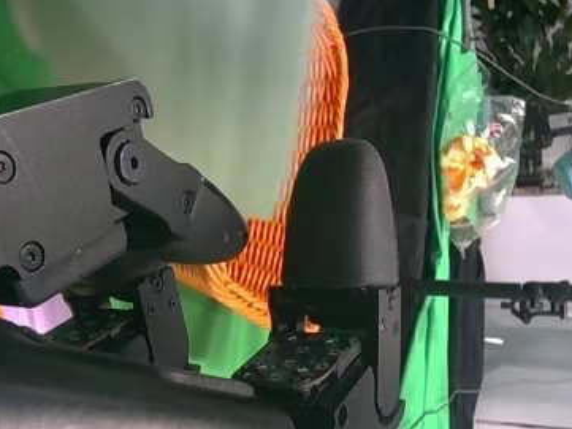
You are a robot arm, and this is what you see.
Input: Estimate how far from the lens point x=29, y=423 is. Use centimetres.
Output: 6.7
